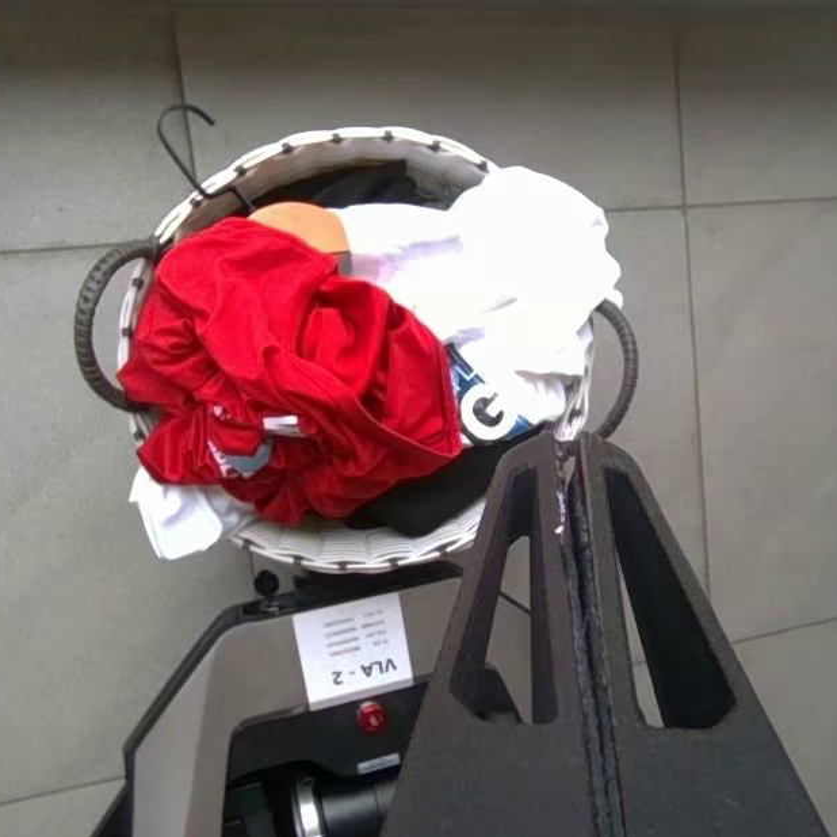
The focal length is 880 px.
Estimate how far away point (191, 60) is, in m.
0.97
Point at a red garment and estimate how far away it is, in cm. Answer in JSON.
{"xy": [271, 336], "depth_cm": 60.8}
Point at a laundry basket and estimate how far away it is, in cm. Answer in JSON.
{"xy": [325, 546], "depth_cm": 78.1}
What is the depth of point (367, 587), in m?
0.87
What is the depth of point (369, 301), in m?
0.66
